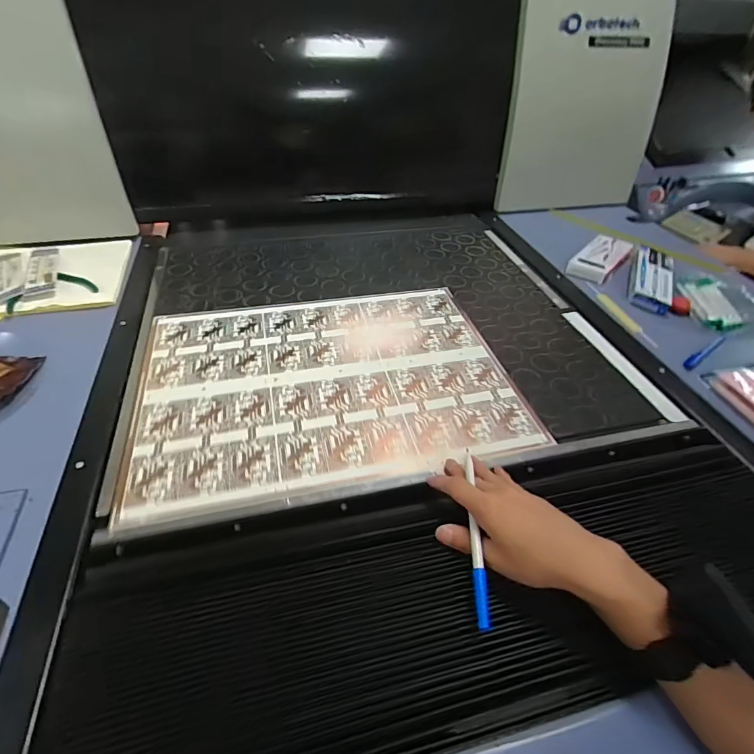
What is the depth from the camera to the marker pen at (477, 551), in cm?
41.9
